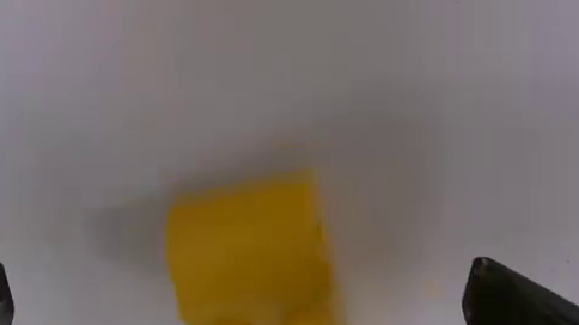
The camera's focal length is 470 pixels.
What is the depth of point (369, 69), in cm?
8.8
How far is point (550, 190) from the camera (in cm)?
9.9
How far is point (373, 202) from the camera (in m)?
0.102
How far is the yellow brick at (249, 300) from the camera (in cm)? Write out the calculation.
Actual span ~ 3.1 cm
Opposite edges: (178, 316), (336, 282)
Span in the image = sqrt((336 - 178)**2 + (316 - 282)**2) = 162 px
Distance = focal length * actual span / span in the image = 470 * 3.1 / 162 = 9.0 cm
